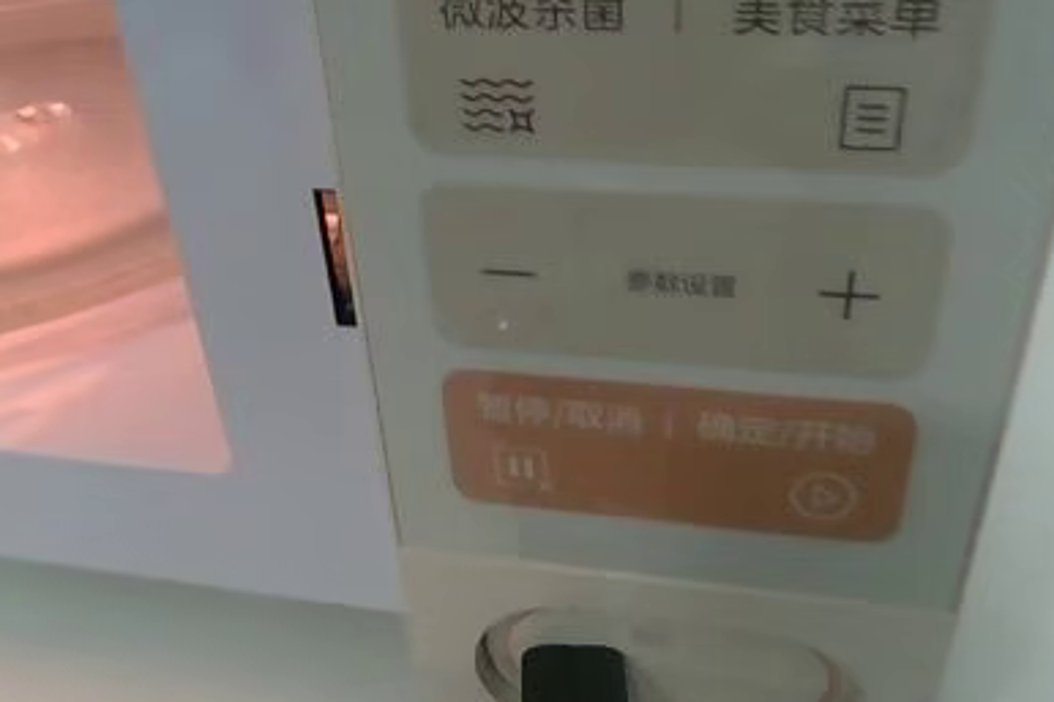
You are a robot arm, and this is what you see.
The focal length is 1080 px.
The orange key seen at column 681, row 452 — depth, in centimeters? 13.8 cm
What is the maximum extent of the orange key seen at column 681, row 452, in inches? 2.3 in
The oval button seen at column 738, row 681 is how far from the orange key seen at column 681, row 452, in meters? 0.045 m
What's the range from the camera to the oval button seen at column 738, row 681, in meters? 0.161 m
